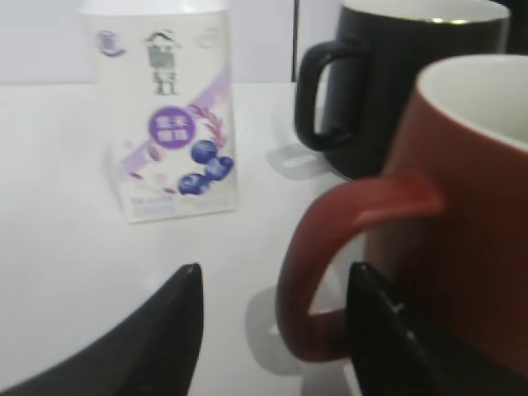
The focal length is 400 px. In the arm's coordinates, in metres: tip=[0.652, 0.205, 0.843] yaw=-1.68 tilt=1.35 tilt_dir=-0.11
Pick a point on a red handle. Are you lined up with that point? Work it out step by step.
Red handle: at (356, 206)
Going straight down, the gripper lands at: (270, 355)
Offset right in the picture ≈ 0.018 m
Offset up in the picture ≈ -0.005 m (measured parallel to the ground, though from here the point appears above the landing spot)
Picture right, in the arm's axes = (cos(yaw), sin(yaw)) = (cos(-1.68), sin(-1.68)) = (-0.109, -0.994)
Picture up, in the arm's axes = (-sin(yaw), cos(yaw)) = (0.994, -0.109)
Move = offset right × picture right + offset up × picture up = 0.018 × (-0.109, -0.994) + (-0.005) × (0.994, -0.109) = (-0.007, -0.017) m
Goal = tip + move = (0.652, 0.205) + (-0.007, -0.017) = (0.645, 0.188) m
Length of the move = √((-0.007)² + (-0.017)²) = 0.018 m
Lined up (within 0.02 m)? 0.018 < 0.02, so yes
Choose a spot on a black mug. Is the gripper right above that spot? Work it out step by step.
Black mug: at (389, 39)
Going straight down, the gripper lands at: (270, 355)
Offset right in the picture ≈ 0.051 m
Offset up in the picture ≈ 0.111 m
Picture right, in the arm's axes = (cos(yaw), sin(yaw)) = (cos(-1.68), sin(-1.68)) = (-0.109, -0.994)
Picture up, in the arm's axes = (-sin(yaw), cos(yaw)) = (0.994, -0.109)
Move = offset right × picture right + offset up × picture up = 0.051 × (-0.109, -0.994) + 0.111 × (0.994, -0.109) = (0.105, -0.063) m
Goal = tip + move = (0.652, 0.205) + (0.105, -0.063) = (0.757, 0.142) m
Length of the move = √(0.105² + (-0.063)²) = 0.122 m
Lined up (within 0.02 m)? 0.122 ≥ 0.02, so no
